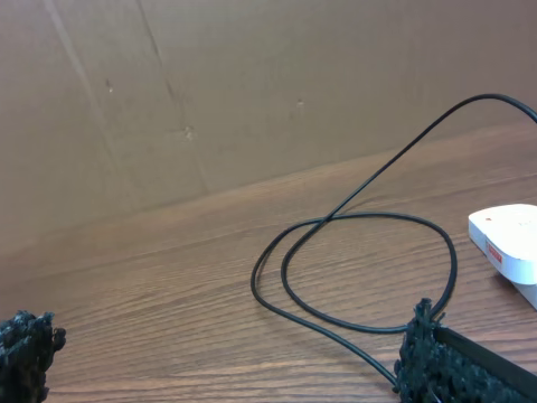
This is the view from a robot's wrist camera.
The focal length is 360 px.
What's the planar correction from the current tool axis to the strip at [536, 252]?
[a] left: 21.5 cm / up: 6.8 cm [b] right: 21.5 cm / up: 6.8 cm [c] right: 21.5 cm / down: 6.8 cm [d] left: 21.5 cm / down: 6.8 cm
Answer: c
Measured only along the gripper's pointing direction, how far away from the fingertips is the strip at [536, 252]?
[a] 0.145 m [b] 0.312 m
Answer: a
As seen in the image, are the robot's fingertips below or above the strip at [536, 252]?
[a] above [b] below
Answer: b
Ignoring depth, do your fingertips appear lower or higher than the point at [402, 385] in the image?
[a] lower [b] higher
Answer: b
